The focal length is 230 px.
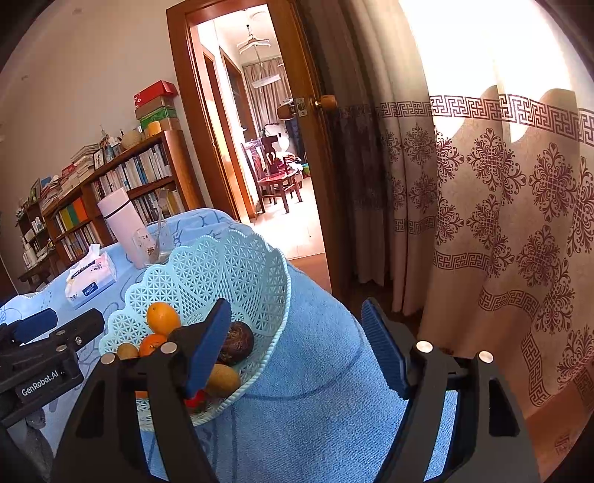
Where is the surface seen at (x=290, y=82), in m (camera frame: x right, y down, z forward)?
(-0.010, -0.447, 0.522)

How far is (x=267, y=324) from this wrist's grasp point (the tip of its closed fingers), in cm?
6.6

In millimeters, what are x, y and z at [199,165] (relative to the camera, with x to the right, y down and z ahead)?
(-593, -485, 1284)

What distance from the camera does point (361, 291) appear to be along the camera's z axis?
1.13m

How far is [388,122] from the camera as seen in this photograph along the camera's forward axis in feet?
1.96

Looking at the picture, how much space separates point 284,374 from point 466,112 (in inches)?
21.69

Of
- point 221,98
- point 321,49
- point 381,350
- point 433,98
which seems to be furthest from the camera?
point 221,98

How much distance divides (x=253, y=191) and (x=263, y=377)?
275.6cm

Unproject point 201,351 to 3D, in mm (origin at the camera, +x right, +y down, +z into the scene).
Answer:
(-35, 41, 75)

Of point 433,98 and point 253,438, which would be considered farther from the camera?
point 433,98

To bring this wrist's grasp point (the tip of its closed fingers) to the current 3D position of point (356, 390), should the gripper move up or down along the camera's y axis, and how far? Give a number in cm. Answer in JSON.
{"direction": "down", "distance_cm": 5.4}

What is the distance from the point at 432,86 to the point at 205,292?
0.57m

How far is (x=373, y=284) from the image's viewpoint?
3.778ft

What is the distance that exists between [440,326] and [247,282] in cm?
70.8

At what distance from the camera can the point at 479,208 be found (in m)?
0.41

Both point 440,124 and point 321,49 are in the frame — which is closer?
point 440,124

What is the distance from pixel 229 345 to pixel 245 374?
2.7 centimetres

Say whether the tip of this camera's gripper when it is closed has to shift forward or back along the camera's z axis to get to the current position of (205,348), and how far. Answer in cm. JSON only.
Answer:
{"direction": "back", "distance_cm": 5.1}

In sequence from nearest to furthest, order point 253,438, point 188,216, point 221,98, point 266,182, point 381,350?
point 381,350, point 253,438, point 188,216, point 221,98, point 266,182

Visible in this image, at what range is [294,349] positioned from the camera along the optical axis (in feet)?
0.53

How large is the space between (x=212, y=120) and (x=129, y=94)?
63.2cm

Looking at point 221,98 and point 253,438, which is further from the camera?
point 221,98

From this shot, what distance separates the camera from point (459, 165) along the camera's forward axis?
1.284ft

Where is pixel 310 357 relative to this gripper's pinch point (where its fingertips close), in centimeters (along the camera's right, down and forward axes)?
(1.1, 4.5, 2.0)

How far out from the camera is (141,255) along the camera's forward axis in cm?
34.1

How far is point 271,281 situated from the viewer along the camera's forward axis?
0.20m

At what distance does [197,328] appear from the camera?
86mm
